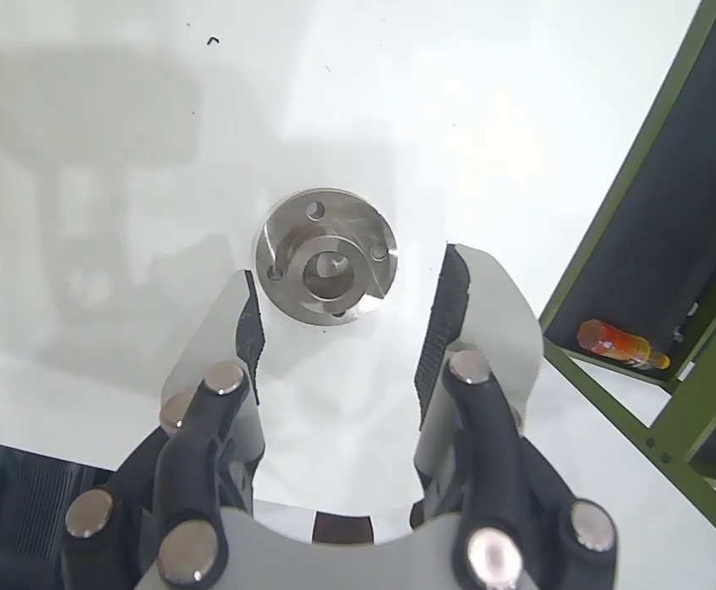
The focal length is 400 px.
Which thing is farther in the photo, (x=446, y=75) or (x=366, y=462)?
(x=366, y=462)

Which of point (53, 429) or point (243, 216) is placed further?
point (53, 429)

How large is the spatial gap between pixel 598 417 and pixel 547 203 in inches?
44.17

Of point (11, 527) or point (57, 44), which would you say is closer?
point (57, 44)

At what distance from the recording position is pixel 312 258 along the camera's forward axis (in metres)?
0.155

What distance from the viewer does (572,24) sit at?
14.2 centimetres

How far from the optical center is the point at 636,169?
693mm

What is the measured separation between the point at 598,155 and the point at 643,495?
146.3cm

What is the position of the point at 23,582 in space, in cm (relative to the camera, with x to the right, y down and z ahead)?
(-47.5, 40.9, 53.2)

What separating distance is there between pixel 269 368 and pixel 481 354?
120 millimetres

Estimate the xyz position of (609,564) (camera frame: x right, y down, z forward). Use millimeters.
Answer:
(40, 43, 63)

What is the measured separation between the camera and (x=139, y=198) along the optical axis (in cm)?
15.1

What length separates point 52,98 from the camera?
135 millimetres

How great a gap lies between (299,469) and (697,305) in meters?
0.965

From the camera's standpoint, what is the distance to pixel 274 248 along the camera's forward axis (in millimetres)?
156

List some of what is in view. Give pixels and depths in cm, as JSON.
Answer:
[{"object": "metal flange", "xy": [323, 264], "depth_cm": 15.8}]

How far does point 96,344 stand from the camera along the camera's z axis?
17.2 cm

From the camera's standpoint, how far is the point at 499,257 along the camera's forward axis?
0.175 metres
